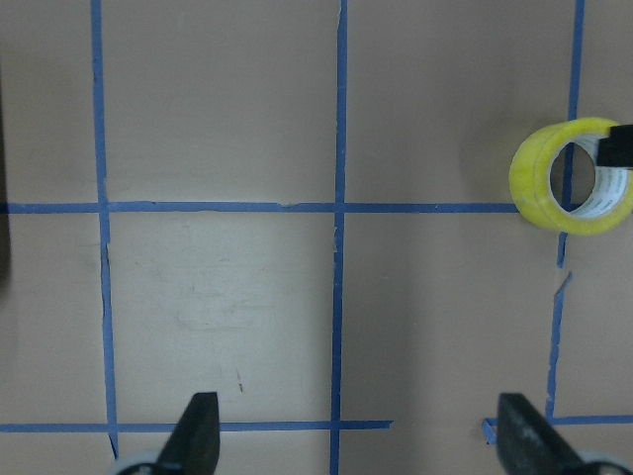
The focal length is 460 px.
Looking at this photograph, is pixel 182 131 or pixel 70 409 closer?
pixel 182 131

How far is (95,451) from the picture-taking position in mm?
497

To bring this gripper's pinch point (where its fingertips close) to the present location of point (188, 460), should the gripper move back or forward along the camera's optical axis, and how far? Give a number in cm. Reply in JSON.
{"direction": "back", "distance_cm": 4.6}

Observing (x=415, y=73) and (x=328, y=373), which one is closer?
(x=415, y=73)

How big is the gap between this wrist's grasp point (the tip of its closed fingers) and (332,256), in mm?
325

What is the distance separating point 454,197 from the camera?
1.581 ft

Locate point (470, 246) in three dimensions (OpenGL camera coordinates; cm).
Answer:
(16.1, -0.8, -48.9)

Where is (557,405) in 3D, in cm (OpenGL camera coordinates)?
(26.9, -18.7, -51.6)

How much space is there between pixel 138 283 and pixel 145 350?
0.073 m

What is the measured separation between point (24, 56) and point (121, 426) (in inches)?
15.35

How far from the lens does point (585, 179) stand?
49.0 centimetres

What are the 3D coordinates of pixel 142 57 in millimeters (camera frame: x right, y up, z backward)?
(-173, 178, -449)

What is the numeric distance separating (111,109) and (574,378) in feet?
1.874

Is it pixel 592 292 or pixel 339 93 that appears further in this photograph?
pixel 592 292

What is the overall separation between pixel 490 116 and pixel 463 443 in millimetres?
360

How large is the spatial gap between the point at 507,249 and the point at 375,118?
7.86 inches

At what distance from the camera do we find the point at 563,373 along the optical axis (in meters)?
0.512

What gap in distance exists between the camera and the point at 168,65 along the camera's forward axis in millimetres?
451

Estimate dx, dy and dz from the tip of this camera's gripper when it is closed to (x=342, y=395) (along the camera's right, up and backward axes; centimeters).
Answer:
(1.3, -11.3, -34.2)

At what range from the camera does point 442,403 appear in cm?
50.9

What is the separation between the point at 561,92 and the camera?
1.556 ft

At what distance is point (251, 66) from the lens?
1.493ft

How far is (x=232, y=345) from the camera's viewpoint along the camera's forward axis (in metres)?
0.490

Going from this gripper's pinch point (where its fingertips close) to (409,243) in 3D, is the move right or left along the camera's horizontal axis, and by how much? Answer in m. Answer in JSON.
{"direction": "right", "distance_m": 0.084}

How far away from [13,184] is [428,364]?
1.542 feet
